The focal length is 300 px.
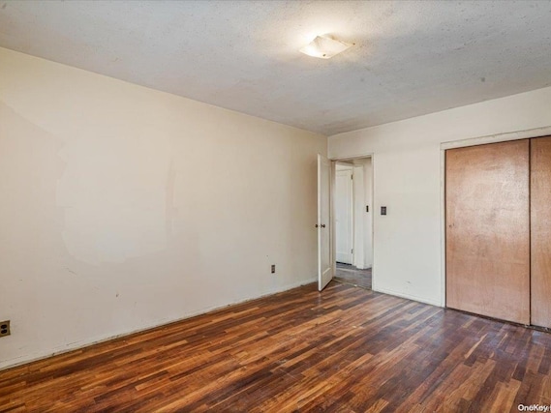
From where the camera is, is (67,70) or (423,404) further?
(67,70)

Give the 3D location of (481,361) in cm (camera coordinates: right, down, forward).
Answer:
(166, 125, 246)

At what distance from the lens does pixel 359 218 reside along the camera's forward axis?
5993 mm

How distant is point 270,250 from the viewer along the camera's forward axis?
4.18 meters

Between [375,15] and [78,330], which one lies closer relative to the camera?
[375,15]

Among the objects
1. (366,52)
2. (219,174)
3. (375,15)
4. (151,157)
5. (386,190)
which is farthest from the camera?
(386,190)

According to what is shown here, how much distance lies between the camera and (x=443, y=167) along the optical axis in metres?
3.77

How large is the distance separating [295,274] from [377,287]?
1189mm

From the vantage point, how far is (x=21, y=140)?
2.24 meters

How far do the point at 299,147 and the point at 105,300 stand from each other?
326 centimetres

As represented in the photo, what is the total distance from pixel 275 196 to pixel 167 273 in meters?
1.83

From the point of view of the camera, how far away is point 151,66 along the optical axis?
2.47m

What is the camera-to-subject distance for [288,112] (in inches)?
149

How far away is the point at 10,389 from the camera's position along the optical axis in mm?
1943

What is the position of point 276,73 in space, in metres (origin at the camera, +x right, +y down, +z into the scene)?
(0.00, -1.19, 2.64)

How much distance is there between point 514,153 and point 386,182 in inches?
55.7

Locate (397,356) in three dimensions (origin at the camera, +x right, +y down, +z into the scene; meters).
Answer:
(1.01, 1.25, 2.50)

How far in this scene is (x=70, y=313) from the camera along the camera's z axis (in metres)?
2.47

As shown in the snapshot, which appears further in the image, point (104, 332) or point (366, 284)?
point (366, 284)

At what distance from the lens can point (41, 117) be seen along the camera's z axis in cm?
232

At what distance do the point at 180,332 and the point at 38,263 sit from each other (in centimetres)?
139

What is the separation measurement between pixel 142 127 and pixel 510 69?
3.37 m

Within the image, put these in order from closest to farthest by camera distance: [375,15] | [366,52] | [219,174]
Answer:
[375,15], [366,52], [219,174]
